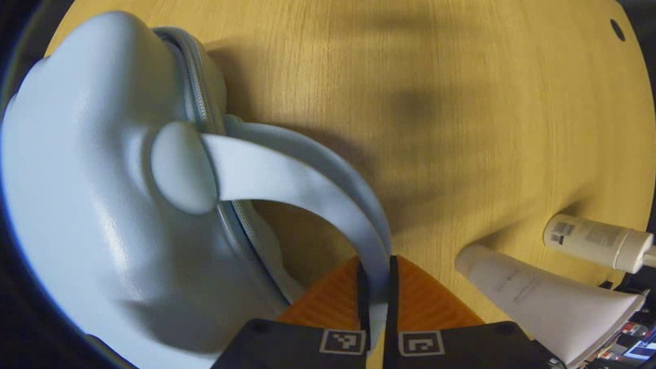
Say the depth of the spot at 591,95. Tell me briefly.
Answer: Looks like 17.7cm.
Need to know the nearer one: the spot at 180,95 or the spot at 274,18. Tell me briefly.
Answer: The nearer one is the spot at 180,95.
Tell me how far into the scene the spot at 461,148 sits, measured from the camera. Tell me briefly.
Answer: The spot at 461,148 sits about 18.4cm away.
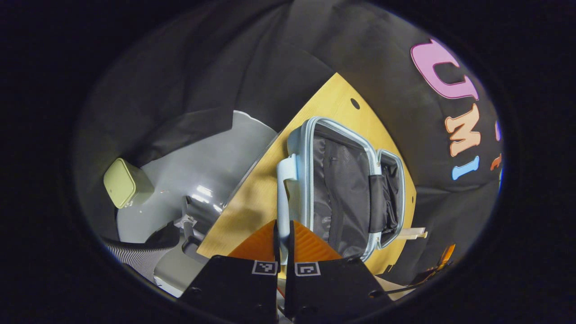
Say the depth of the spot at 238,63. Tell me briefly.
Answer: Looks like 45.5cm.
Need to know the nearer one: the spot at 205,113 or the spot at 197,186. Tell me briefly.
Answer: The nearer one is the spot at 205,113.
Tell me how far into the scene the spot at 277,58 sits, measured from the camera. Tell me briefly.
Answer: The spot at 277,58 sits about 47.6cm away.
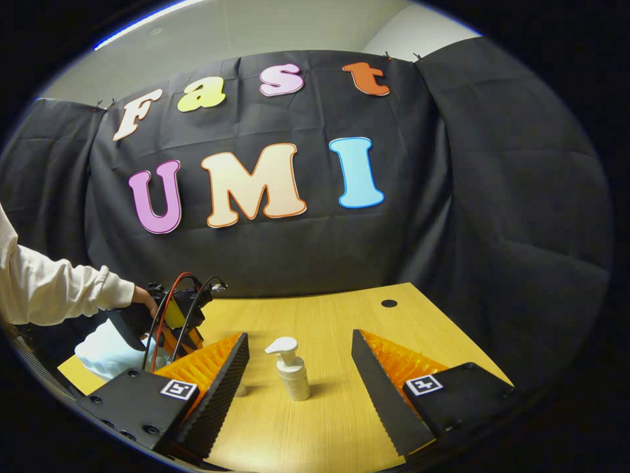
Say the depth of the spot at 310,287. Tell me briefly.
Answer: Looks like 82.8cm.
Tell me how far into the scene the spot at 287,348 sits, measured from the camera. Tell me briefly.
Answer: The spot at 287,348 sits about 26.6cm away.
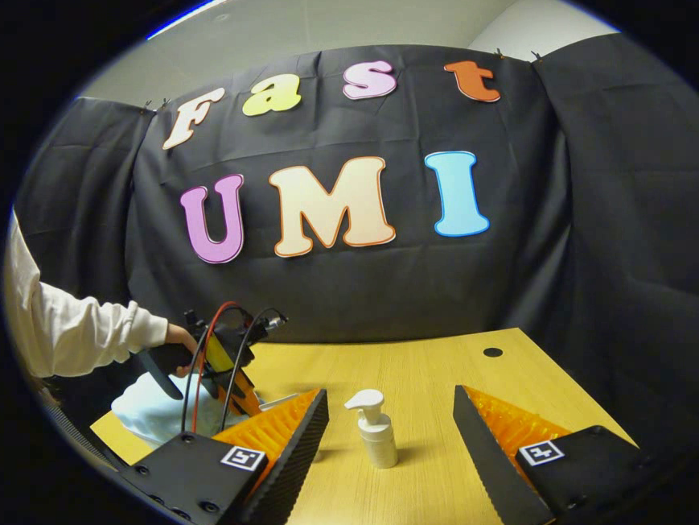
Say the depth of the spot at 425,224. Tell me briefly.
Answer: Looks like 74.7cm.
Tell me how far into the scene the spot at 302,220 sits, measured from the camera. Tell me briefly.
Answer: The spot at 302,220 sits about 80.4cm away.
